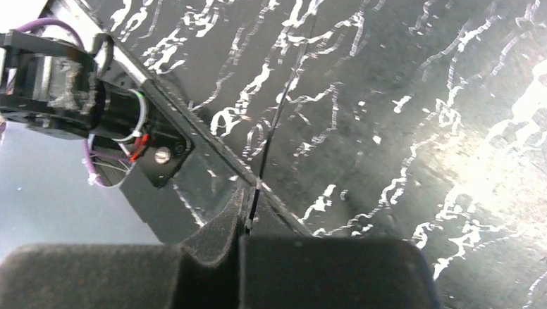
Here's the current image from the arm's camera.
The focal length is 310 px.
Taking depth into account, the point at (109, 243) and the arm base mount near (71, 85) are twenty centimetres apart.
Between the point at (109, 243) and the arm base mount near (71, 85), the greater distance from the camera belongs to the point at (109, 243).
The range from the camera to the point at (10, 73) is twenty-four centimetres.
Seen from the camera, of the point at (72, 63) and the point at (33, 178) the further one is the point at (33, 178).
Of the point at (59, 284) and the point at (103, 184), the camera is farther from the point at (103, 184).
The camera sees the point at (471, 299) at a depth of twenty-one centimetres.
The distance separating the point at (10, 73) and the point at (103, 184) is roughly eighteen centimetres.
